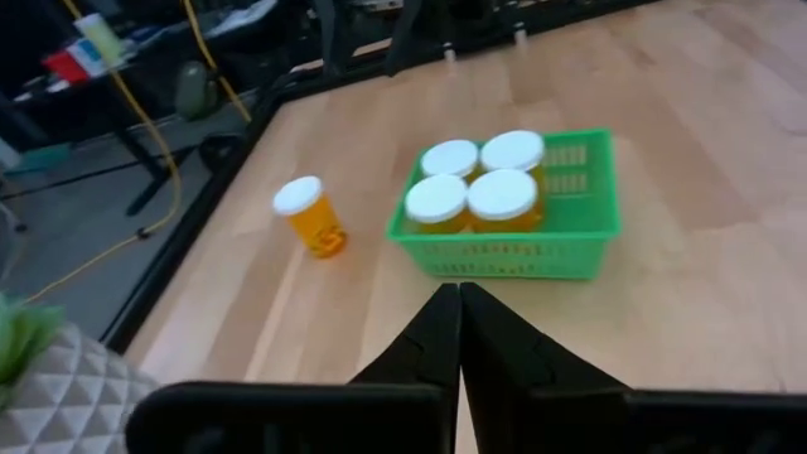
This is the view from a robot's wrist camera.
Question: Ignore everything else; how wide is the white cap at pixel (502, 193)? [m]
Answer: ~0.045 m

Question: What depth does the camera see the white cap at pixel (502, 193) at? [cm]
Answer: ~27.1 cm

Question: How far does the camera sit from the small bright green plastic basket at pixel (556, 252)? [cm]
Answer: ~26.0 cm

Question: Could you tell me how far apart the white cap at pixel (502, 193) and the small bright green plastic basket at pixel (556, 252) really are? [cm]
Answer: ~5.2 cm

